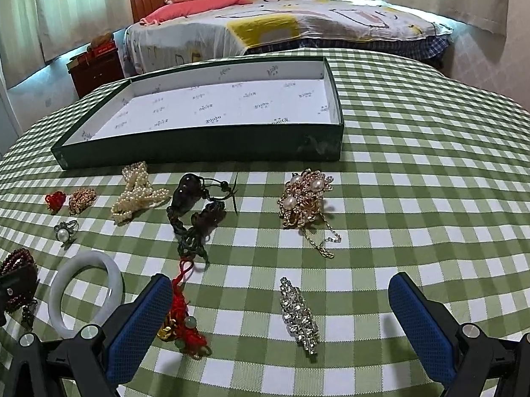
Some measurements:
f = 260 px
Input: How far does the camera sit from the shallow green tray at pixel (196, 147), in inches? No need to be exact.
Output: roughly 8 in
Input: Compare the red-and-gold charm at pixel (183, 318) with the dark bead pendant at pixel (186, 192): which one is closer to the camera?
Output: the red-and-gold charm
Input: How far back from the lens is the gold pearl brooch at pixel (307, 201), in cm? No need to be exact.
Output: roughly 17 cm
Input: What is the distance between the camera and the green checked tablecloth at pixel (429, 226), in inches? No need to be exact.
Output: roughly 6 in
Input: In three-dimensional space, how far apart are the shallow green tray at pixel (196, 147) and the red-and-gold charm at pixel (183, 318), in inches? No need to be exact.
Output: roughly 6 in
